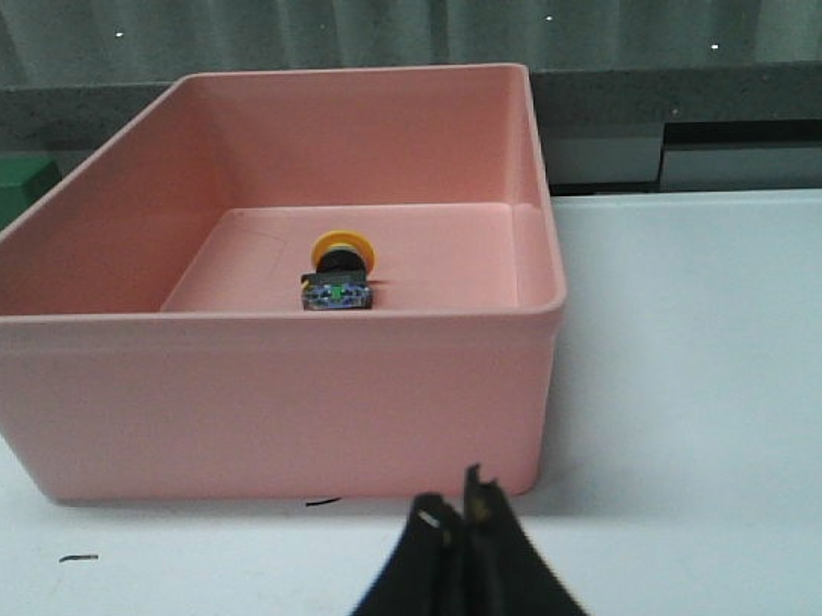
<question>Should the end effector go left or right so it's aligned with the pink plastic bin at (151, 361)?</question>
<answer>left</answer>
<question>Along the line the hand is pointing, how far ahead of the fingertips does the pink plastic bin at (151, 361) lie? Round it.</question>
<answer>16 centimeters</answer>
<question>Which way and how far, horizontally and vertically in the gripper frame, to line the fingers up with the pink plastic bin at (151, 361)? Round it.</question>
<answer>11 centimeters to the left, 3 centimeters down</answer>
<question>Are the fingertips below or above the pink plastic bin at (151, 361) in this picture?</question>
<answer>below</answer>
